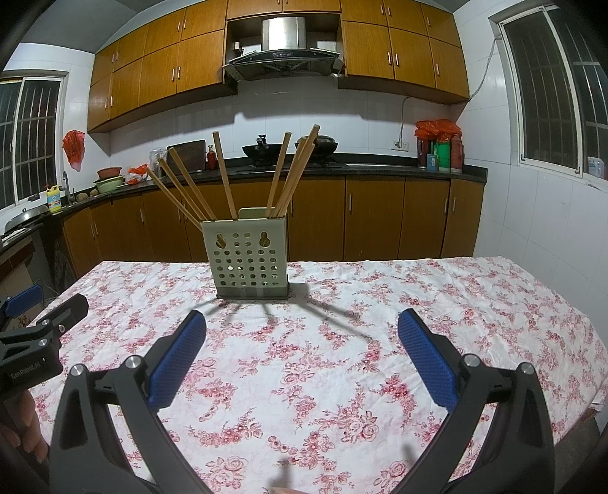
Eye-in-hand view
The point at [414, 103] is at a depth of 170 cm.
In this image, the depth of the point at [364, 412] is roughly 19 cm.
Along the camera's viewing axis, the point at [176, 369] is 7 cm out.
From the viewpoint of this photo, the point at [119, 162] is 188 cm away.
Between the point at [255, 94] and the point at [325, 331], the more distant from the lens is the point at [255, 94].
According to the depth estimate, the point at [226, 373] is 24 cm from the camera.
